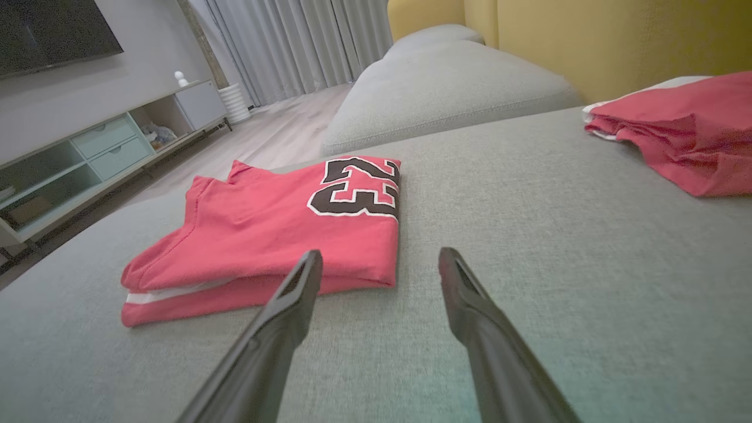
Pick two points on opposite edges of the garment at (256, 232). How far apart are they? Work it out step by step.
True size ~ 20.2 cm
Endpoints: (146, 249), (397, 211)
Apparent size = sqrt((397 - 146)**2 + (249 - 211)**2) = 254 px
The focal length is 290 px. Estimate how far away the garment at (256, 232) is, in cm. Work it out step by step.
Distance = focal length * true size / apparent size = 290 * 20.2 / 254 = 23.1 cm
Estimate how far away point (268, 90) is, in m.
3.66
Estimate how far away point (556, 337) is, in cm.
13.8
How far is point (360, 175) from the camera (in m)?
0.24
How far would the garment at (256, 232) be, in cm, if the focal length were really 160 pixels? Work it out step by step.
Distance = focal length * true size / apparent size = 160 * 20.2 / 254 = 12.7 cm
